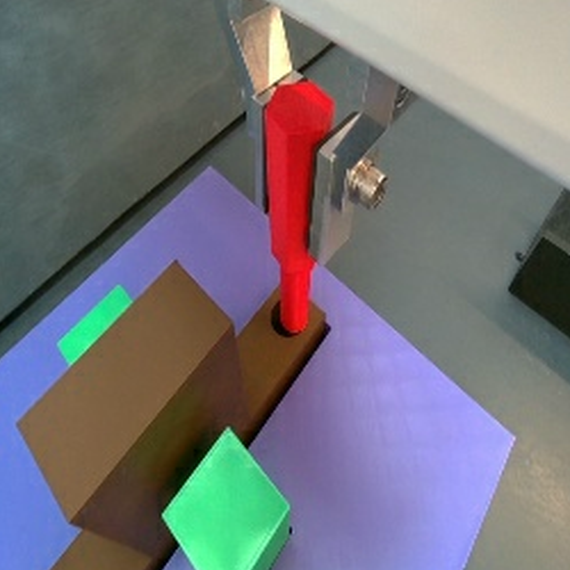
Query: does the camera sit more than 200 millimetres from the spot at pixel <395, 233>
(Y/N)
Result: Y
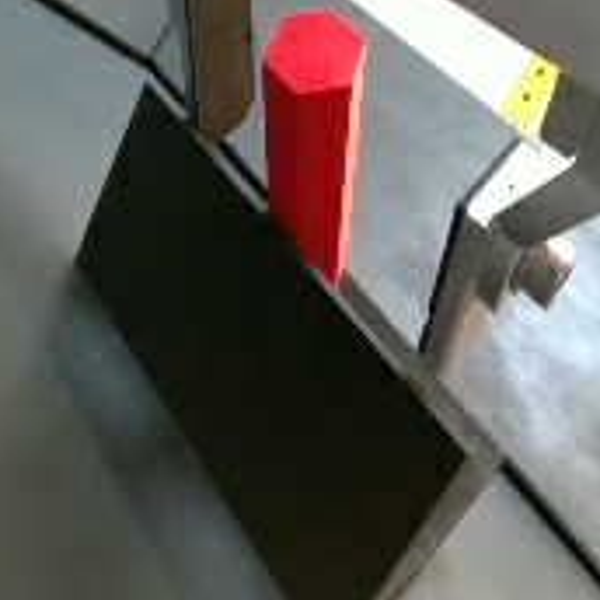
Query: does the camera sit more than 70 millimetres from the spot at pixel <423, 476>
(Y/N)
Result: Y
